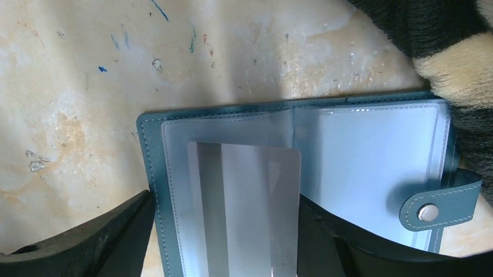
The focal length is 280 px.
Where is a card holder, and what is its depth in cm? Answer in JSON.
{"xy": [371, 143], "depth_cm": 12.9}
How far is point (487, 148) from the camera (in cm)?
11.9
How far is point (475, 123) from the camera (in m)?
0.11
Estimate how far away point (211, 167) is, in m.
0.14
